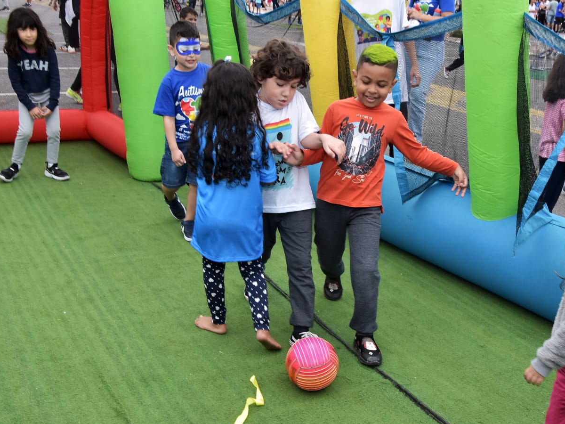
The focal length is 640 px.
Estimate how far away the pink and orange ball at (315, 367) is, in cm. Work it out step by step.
Edges: (312, 336), (312, 391)
Real size ~ 28.5 cm
Apparent size = 391 - 336 = 55 px
Depth = focal length * real size / apparent size = 640 * 28.5 / 55 = 331.6 cm
